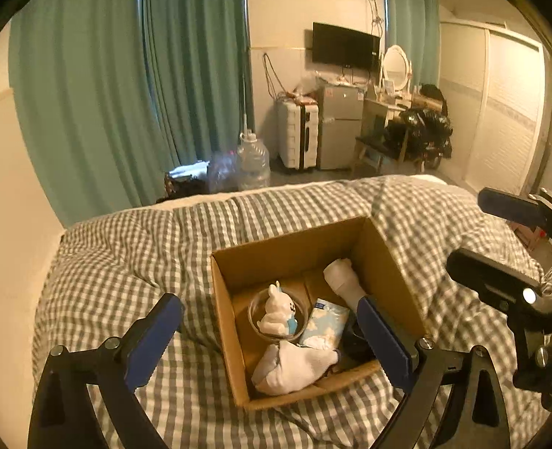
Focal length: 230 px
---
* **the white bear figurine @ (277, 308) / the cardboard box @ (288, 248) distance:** 3.2 in
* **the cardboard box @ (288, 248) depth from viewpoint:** 11.9 in
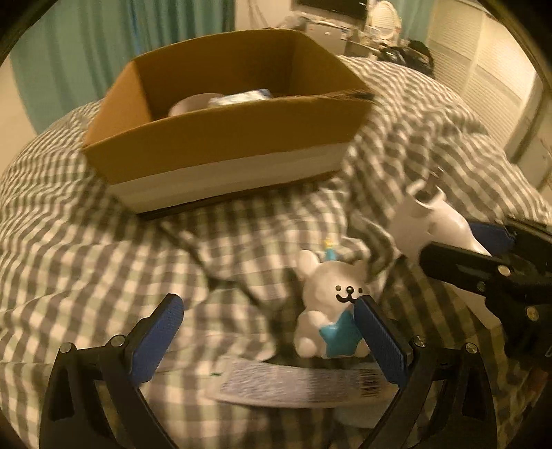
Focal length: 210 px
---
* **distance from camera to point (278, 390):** 3.8 in
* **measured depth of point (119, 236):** 6.0 in
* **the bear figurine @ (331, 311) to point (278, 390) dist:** 2.2 in
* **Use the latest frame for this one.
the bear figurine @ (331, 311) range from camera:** 4.3 in
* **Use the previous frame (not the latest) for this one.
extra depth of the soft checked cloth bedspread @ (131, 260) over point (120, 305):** 4.4 in
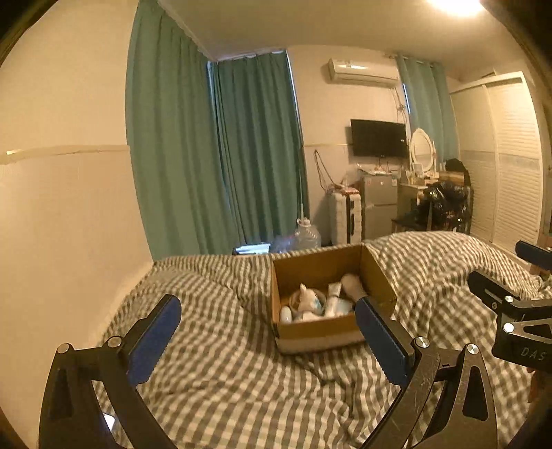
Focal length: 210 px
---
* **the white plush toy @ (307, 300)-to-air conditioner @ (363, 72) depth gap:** 50.5 in
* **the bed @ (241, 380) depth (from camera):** 9.8 in
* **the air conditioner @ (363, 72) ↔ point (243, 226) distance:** 94.3 in
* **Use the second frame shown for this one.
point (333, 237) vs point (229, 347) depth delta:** 1.9 in
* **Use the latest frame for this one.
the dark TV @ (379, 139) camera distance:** 79.7 in
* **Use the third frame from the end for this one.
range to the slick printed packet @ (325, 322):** 11.0 in
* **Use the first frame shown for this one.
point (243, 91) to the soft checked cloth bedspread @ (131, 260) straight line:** 79.6 in
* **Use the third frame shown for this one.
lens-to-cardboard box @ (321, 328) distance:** 12.4 in
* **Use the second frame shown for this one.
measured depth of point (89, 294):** 3.9 in
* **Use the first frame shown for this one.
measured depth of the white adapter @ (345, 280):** 12.4 in
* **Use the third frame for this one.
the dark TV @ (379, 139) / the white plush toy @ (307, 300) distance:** 93.2 in
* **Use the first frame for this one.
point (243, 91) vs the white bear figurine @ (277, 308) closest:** the white bear figurine @ (277, 308)
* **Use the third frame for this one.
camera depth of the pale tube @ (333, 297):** 16.8 in
